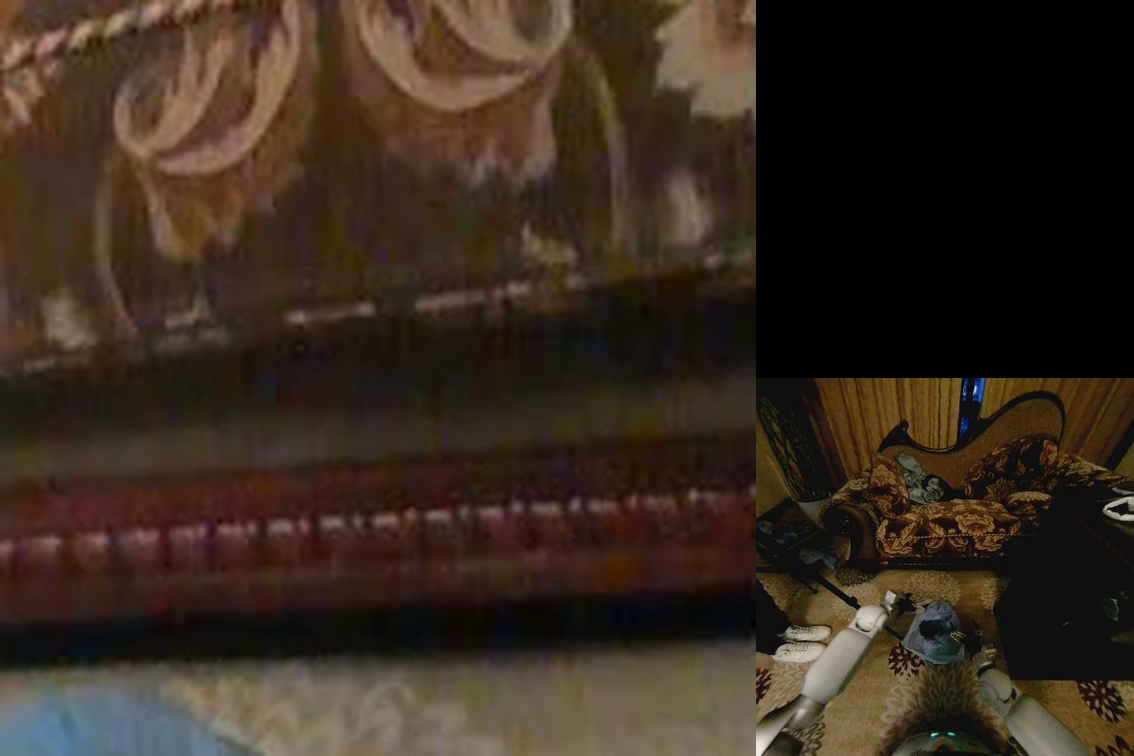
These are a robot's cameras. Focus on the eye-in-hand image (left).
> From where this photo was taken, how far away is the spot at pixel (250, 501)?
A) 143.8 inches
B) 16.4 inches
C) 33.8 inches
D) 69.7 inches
C)
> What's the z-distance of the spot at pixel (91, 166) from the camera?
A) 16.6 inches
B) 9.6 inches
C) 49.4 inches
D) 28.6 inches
D)
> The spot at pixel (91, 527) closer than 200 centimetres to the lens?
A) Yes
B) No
A)
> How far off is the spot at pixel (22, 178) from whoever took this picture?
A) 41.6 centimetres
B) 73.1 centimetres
B)
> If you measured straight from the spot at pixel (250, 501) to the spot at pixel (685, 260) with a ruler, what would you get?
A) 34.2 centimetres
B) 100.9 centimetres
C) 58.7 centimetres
A)
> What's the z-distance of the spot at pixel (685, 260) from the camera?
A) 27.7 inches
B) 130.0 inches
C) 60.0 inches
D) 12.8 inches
A)
